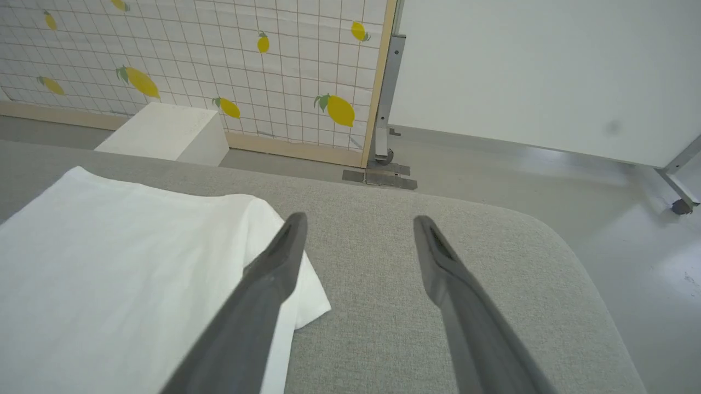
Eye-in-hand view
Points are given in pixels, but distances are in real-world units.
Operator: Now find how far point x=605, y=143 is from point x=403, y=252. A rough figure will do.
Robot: Approx. 113cm.
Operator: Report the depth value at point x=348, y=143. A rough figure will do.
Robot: Approx. 86cm.
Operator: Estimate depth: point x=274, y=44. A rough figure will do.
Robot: Approx. 67cm.
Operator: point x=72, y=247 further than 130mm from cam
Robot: Yep.
